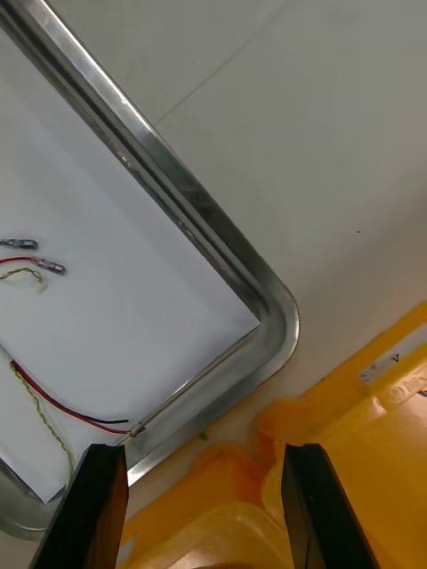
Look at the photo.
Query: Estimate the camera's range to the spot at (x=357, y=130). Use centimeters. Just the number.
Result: 22.8
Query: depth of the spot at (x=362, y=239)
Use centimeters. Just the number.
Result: 24.3
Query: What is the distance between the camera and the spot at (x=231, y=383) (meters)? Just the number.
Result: 0.229
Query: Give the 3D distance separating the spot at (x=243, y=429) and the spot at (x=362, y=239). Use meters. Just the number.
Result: 0.166
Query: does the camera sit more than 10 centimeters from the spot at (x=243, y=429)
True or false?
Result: True.
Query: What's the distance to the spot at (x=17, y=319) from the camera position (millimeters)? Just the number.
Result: 241
